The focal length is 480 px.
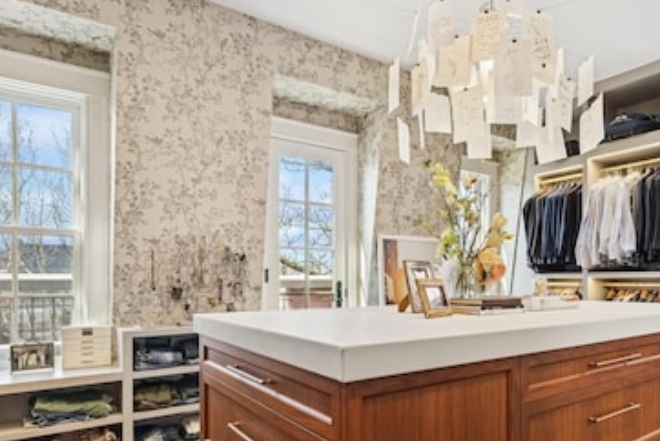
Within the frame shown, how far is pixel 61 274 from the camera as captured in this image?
3.30 meters

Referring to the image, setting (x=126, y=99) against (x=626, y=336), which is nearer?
(x=626, y=336)

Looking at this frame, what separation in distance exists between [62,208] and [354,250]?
79.7 inches

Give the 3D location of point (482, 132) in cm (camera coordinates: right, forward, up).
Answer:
(63, 194, 35)

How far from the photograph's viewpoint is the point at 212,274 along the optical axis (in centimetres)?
334

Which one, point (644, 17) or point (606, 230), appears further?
point (606, 230)

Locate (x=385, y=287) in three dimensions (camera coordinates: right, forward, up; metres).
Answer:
(0.47, 3.86, -0.55)

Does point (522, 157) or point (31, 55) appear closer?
point (31, 55)

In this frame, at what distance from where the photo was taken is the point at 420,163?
4192 mm

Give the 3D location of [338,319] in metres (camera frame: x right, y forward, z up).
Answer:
(0.04, 1.58, -0.33)

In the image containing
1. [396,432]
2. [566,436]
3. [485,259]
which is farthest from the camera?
[485,259]

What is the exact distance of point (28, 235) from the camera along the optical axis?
3250 mm

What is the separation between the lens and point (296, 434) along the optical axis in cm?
116

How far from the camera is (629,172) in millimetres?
3806

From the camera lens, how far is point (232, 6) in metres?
3.47

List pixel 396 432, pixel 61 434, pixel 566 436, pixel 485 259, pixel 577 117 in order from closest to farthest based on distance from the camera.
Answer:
pixel 396 432, pixel 566 436, pixel 485 259, pixel 61 434, pixel 577 117

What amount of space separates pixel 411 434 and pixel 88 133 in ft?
9.89

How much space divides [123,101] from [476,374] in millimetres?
2740

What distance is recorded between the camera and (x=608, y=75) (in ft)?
12.9

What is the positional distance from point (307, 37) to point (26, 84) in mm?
1736

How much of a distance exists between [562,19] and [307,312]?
2.67 meters

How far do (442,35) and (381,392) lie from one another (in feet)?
4.45

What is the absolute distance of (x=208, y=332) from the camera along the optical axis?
1721mm
